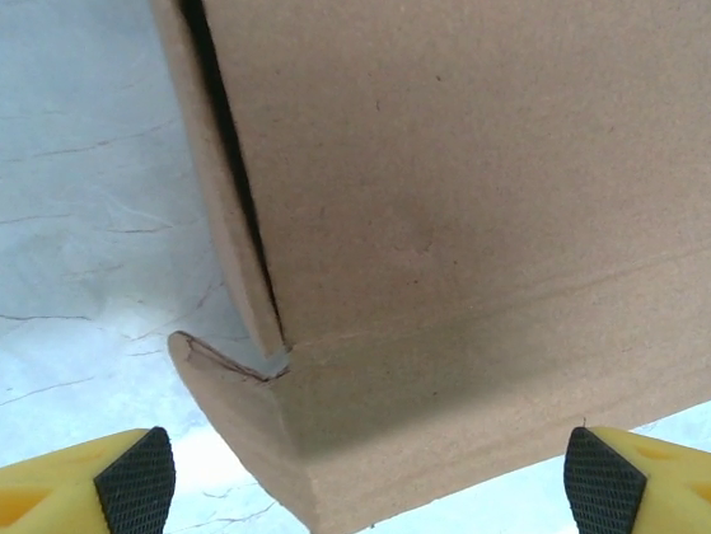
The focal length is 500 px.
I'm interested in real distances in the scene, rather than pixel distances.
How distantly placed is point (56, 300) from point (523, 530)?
0.556 ft

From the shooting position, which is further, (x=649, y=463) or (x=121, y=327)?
(x=121, y=327)

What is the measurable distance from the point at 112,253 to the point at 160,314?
0.020m

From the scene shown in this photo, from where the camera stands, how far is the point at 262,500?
0.497 ft

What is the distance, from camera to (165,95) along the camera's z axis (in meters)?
0.126

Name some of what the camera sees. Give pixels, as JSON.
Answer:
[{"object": "box", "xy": [473, 214]}]

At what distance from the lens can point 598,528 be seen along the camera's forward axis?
0.265 ft

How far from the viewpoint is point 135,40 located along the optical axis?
0.402ft

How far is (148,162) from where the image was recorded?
0.128 metres

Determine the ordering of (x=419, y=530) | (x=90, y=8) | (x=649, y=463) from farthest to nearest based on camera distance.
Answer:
(x=419, y=530)
(x=90, y=8)
(x=649, y=463)

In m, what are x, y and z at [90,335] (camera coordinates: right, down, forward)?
(-0.069, 0.018, 0.131)

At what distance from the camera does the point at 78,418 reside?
13.4cm

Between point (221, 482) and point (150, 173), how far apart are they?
9.0cm

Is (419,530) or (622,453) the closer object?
(622,453)

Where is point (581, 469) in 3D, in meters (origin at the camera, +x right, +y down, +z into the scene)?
(0.040, 0.036, 0.086)

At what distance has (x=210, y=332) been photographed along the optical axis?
0.140 m

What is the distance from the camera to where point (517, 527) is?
0.581 ft

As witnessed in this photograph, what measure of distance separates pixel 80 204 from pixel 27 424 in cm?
6.0
